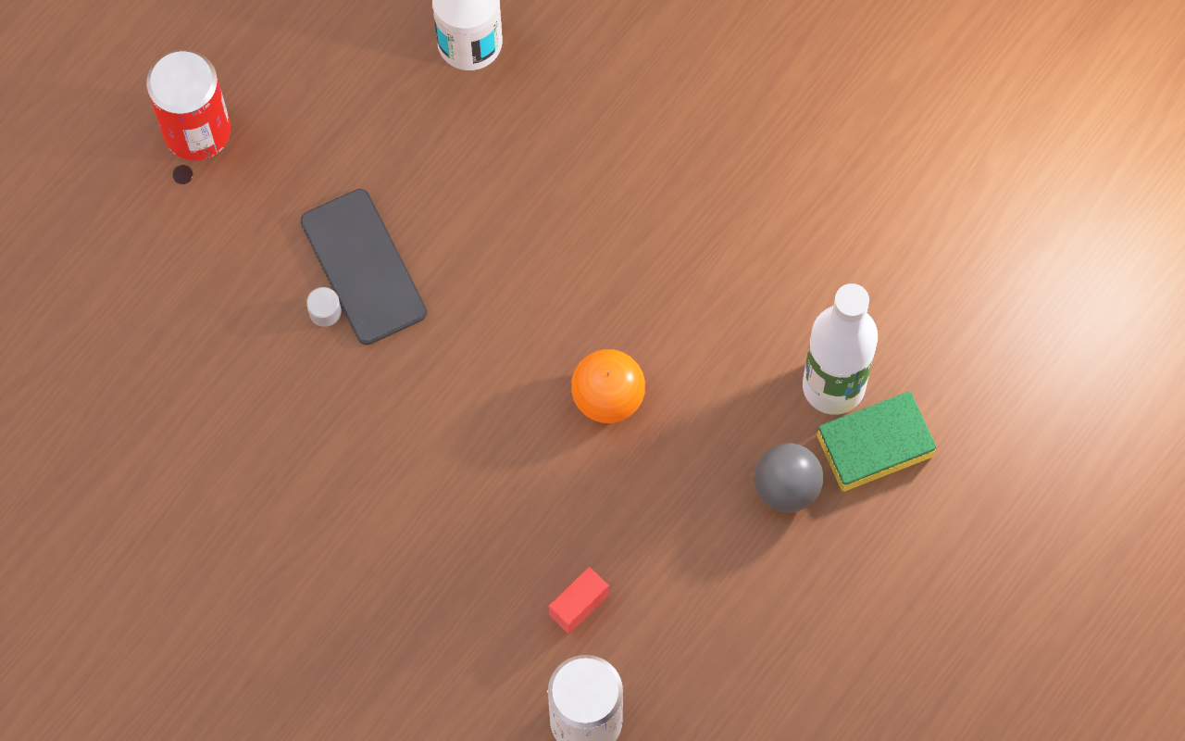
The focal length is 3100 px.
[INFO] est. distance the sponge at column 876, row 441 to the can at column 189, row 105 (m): 0.72
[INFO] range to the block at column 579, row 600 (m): 2.84
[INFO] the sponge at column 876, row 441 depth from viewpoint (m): 2.90
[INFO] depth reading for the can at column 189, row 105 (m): 2.91
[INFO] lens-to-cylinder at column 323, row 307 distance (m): 2.94
